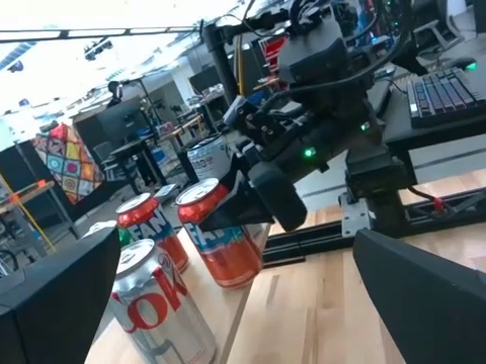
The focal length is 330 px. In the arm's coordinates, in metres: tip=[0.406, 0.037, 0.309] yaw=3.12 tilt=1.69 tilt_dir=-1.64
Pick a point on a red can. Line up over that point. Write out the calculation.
Red can: at (141, 216)
Going straight down, the gripper lands: below the image
Gap right in the image ~ -0.135 m
Gap up in the image ~ 0.324 m
Image right, in the arm's axes = (cos(yaw), sin(yaw)) = (cos(3.12), sin(3.12)) = (-1.000, 0.022)
Image up, in the arm's axes = (-sin(yaw), cos(yaw)) = (-0.022, -1.000)
Move = gap right * image right + gap up * image up = -0.135 * (-1.000, 0.022) + 0.324 * (-0.022, -1.000) = (0.128, -0.327) m
New position = tip + move = (0.406, 0.037) + (0.128, -0.327) = (0.534, -0.290) m
Length of the move = sqrt(0.128**2 + (-0.327)**2) = 0.351 m
Lined up already (within 0.02 m)? 0.351 >= 0.02, so no
